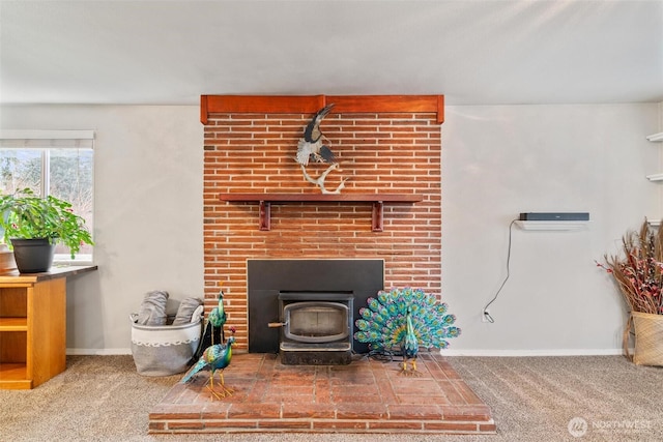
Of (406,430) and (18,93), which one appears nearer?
(406,430)

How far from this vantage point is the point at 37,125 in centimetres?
330

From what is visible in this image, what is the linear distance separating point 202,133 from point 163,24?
4.46 feet

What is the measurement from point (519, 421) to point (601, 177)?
2.33m

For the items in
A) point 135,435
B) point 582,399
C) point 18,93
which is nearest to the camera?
point 135,435

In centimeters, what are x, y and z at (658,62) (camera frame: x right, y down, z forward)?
(218, -106, 244)

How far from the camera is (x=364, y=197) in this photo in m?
2.91

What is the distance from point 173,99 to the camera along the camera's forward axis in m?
3.14

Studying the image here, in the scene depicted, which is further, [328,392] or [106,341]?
[106,341]

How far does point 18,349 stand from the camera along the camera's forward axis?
300 cm

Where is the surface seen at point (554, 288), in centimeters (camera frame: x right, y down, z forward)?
(200, 60, 328)

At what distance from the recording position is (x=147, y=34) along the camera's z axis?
2.08 metres

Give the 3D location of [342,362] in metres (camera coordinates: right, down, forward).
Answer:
(0.08, 1.07, 2.75)

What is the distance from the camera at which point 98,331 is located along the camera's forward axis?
3285 mm

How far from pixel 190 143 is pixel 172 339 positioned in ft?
5.49

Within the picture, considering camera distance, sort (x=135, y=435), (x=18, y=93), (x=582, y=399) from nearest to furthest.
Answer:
(x=135, y=435) < (x=582, y=399) < (x=18, y=93)

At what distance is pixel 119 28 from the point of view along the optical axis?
202 centimetres

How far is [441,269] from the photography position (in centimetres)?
326

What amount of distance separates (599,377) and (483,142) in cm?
207

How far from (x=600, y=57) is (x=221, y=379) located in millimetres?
3250

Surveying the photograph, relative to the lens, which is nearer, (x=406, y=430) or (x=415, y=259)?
(x=406, y=430)

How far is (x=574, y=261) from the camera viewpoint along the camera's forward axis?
3283 mm

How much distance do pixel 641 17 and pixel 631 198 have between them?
6.36 ft
